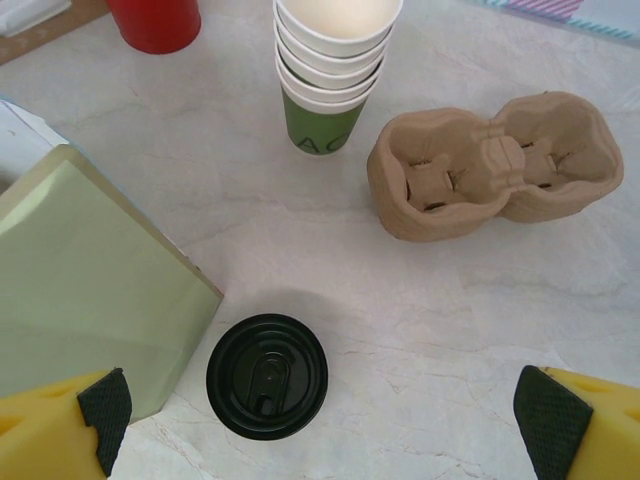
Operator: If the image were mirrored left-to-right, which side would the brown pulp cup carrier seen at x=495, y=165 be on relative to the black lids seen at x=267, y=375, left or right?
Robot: left
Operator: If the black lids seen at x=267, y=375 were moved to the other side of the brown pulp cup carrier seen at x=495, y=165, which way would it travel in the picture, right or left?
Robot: right
